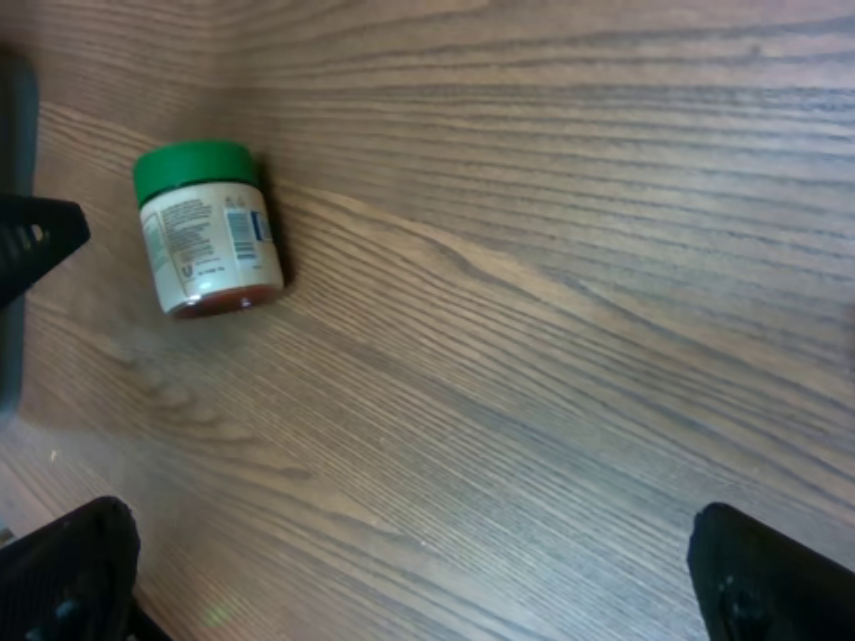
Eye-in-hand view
If the green-lidded jar were slid left in the camera's view with the gripper held still, would the two get closer?
no
Hit the green lid sideways toward the nearest side edge of the frame. Which way is that, left or right?
left
Seen from the camera, to align the gripper with the green-lidded jar, should I move the gripper left or right?
left
Looking at a transparency of this image from its reverse side, is the green lid to the right or left?
right
